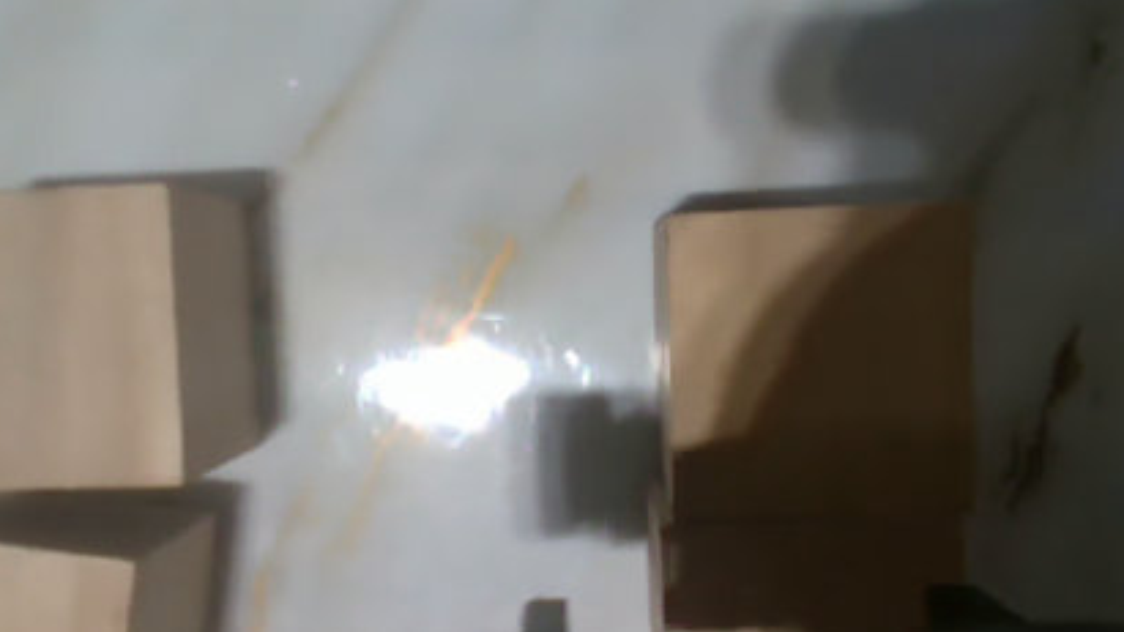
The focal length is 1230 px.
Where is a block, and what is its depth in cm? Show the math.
Location: (64, 288)
Edges: (62, 187), (78, 487)
Size in the image = √((78 - 62)² + (487 - 187)²) = 300 px
Physical size ≈ 6.0 cm
Depth = focal length × physical size / size in the image = 1230 × 6.0 / 300 = 24.6 cm
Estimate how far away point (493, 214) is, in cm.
29.8
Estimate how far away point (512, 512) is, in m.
0.302
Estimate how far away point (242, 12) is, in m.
0.298
